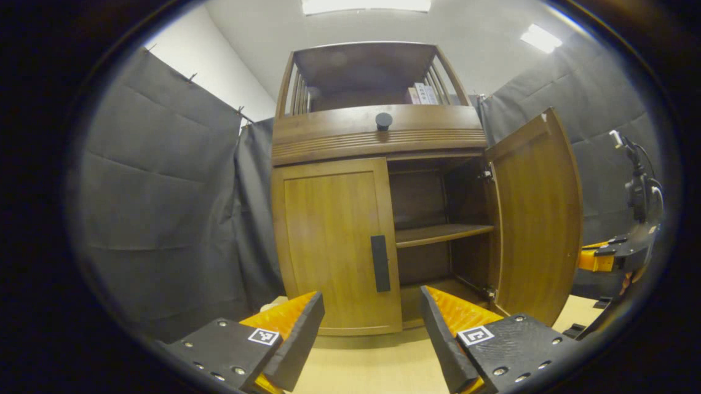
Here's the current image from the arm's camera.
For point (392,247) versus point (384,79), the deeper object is point (384,79).
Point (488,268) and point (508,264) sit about 9.6 centimetres from each other.
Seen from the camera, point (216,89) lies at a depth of 143.7 centimetres.
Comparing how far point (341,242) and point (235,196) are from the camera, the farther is point (235,196).
